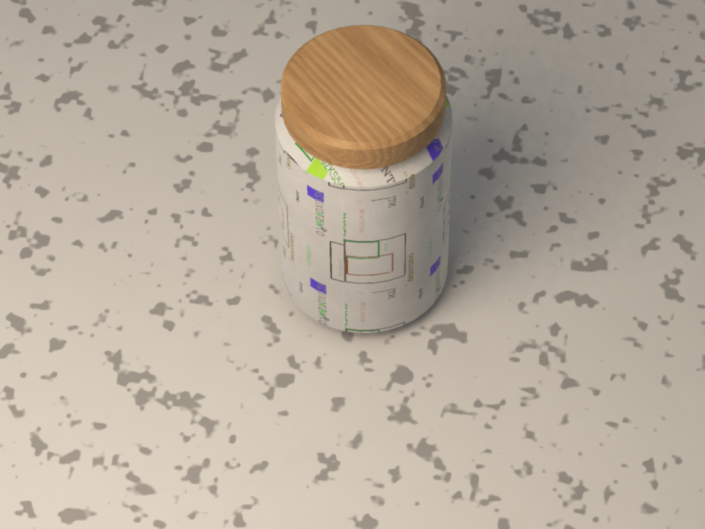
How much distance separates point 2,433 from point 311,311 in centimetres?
12.9

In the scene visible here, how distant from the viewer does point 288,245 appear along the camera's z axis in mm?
1054

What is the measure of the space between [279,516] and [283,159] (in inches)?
5.30

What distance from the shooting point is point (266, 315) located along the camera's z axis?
1082 mm

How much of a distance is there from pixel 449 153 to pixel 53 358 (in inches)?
7.08

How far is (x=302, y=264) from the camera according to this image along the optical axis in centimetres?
105.0

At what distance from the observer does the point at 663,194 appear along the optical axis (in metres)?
1.117

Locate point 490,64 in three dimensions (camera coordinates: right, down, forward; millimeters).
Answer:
(59, -86, 1161)

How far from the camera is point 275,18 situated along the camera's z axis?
1179 mm

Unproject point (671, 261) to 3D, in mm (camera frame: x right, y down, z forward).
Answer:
(129, -1, 1096)

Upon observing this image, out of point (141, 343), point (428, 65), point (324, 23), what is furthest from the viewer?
point (324, 23)

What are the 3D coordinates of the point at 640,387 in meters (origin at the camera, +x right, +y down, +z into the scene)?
(0.112, 0.048, 1.059)

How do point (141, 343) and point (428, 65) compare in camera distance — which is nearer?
point (428, 65)

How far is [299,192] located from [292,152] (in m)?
0.018

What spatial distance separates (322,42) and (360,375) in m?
0.137

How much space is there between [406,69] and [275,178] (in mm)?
136

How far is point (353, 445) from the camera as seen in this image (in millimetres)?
1044

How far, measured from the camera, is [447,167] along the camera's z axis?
3.357ft

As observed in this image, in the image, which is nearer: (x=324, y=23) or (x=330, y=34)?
(x=330, y=34)

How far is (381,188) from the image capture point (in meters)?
0.998

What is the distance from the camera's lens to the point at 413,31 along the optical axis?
117.3 cm

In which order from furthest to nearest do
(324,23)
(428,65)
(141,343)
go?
(324,23) → (141,343) → (428,65)
